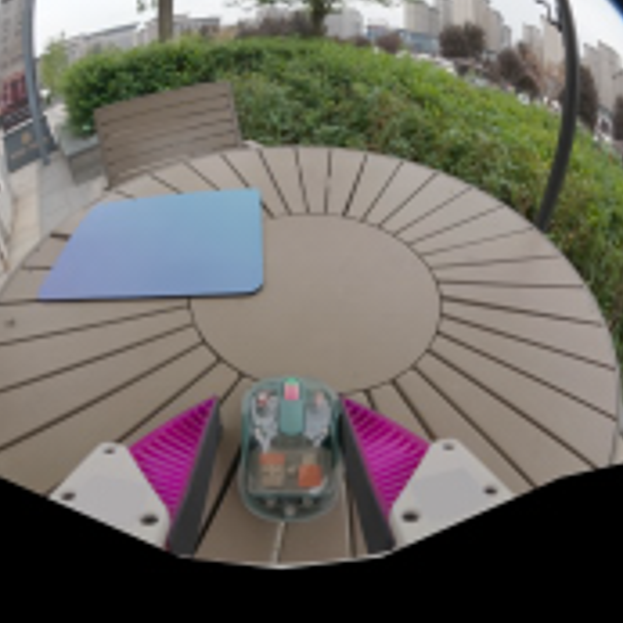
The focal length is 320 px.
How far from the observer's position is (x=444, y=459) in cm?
9.7

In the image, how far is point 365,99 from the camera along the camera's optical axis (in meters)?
1.72

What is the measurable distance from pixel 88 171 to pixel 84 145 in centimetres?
25.7

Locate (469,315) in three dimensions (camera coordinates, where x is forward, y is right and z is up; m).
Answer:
(0.278, 0.154, -0.006)

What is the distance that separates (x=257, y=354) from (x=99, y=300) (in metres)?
0.17

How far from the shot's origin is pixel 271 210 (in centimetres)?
38.6

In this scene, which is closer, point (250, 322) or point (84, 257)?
point (250, 322)

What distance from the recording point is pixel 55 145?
297.3cm

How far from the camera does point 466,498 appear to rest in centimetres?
7.2

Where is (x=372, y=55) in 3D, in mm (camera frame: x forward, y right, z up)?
(2293, 686, 2476)

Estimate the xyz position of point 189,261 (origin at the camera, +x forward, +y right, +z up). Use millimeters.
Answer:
(303, -125, 51)

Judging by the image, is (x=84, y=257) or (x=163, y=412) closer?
(x=163, y=412)

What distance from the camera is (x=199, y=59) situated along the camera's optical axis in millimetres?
2370

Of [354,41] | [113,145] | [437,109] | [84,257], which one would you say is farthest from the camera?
[354,41]

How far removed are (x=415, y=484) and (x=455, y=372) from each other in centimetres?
16.9

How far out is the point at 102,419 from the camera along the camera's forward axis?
0.18 m

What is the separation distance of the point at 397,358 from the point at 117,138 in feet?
3.30

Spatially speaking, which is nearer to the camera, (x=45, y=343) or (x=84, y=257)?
(x=45, y=343)

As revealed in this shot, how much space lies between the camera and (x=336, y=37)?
148.27 inches

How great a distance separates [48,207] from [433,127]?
3.01m

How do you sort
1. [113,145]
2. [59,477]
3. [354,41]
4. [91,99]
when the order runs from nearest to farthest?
1. [59,477]
2. [113,145]
3. [91,99]
4. [354,41]

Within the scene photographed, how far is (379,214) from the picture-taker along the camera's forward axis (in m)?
0.40

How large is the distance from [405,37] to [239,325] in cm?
580.7
